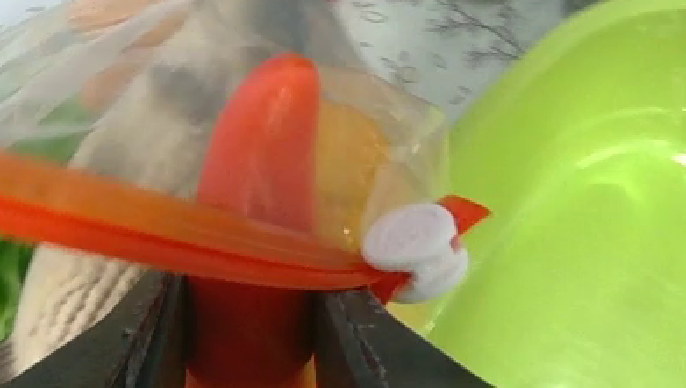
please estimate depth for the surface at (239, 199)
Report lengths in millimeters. Roughly 121mm
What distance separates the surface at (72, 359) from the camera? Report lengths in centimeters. Roughly 9.0cm
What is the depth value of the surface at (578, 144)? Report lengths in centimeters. Roughly 31.5cm
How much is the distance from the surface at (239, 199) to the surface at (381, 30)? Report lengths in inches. Roughly 9.4in
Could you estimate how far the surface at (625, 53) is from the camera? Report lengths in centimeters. Roughly 26.5cm
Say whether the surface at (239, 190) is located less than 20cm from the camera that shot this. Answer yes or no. Yes
